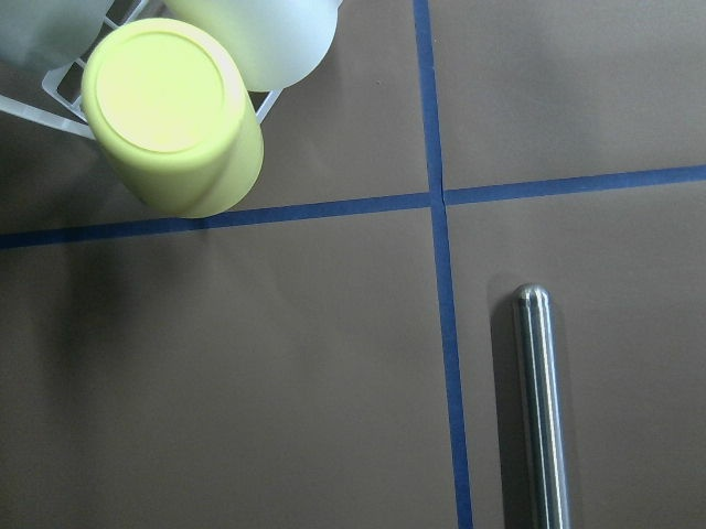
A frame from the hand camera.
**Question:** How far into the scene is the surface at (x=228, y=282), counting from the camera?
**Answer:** 34.3 cm or so.

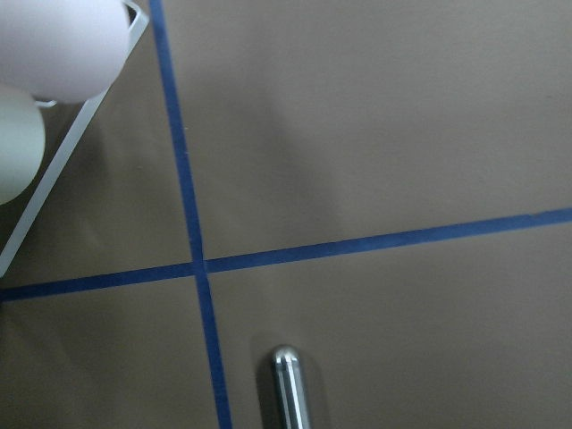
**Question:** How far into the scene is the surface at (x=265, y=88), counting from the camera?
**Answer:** 26.6 cm or so.

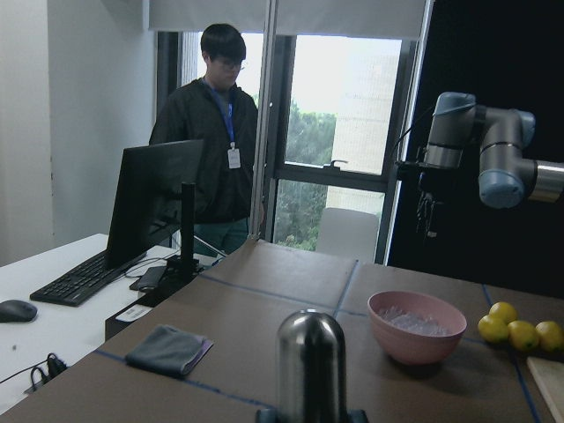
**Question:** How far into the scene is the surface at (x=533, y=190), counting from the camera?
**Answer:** 75.6 cm or so.

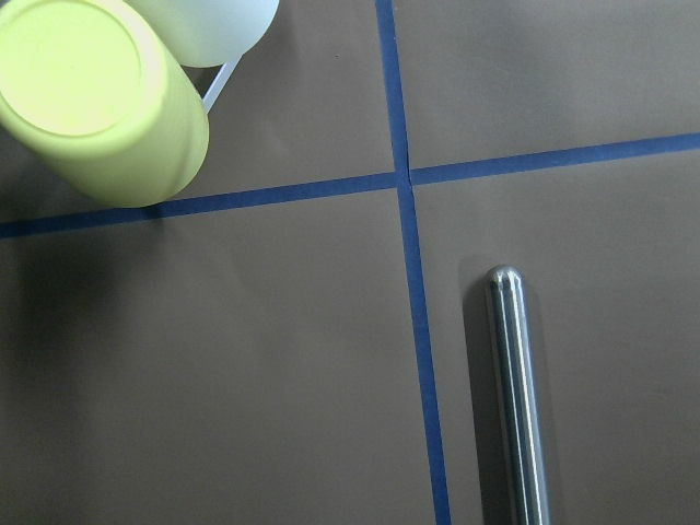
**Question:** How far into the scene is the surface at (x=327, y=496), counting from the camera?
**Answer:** 33.1 cm or so.

